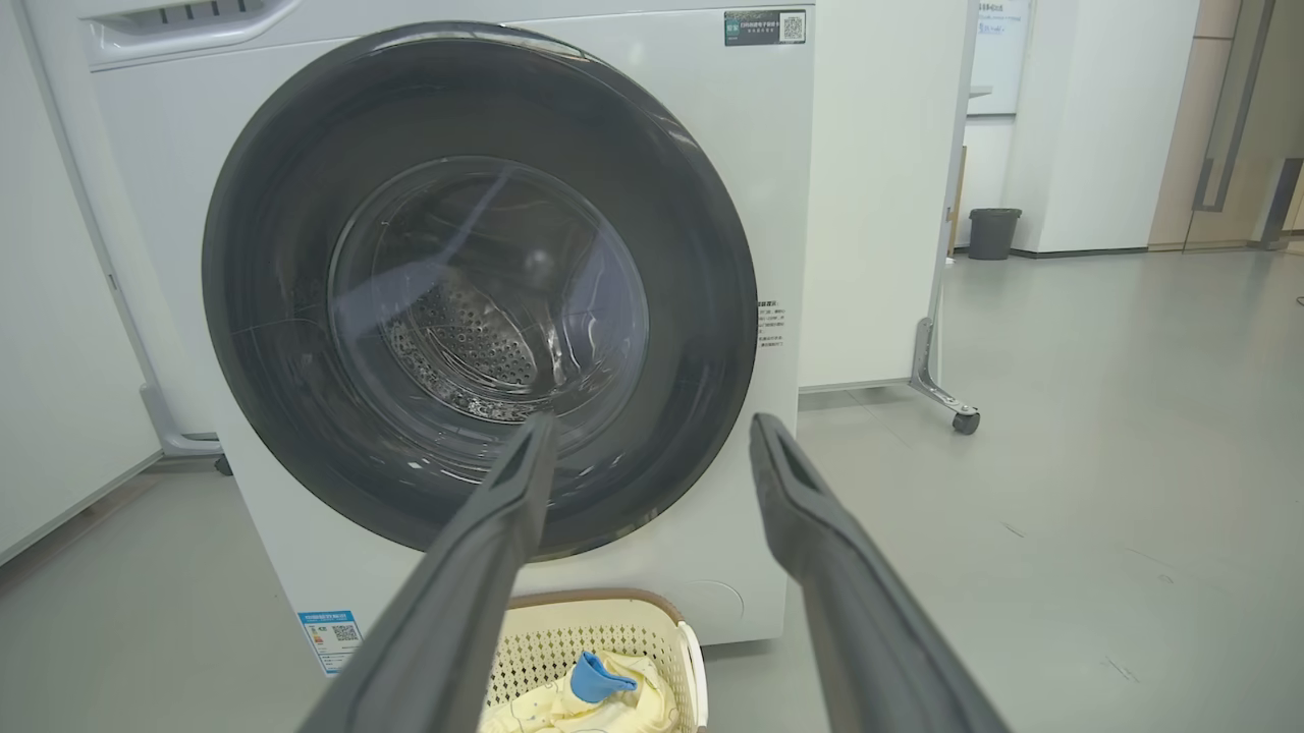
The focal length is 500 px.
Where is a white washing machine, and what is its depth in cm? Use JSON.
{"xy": [469, 191], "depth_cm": 43.2}
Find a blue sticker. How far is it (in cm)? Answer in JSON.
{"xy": [332, 629], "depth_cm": 56.0}
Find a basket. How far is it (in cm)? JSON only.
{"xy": [558, 624], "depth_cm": 56.1}
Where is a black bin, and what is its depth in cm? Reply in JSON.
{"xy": [993, 220], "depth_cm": 299.1}
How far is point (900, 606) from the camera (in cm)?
6.2
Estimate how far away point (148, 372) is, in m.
1.081
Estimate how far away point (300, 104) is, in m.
0.355
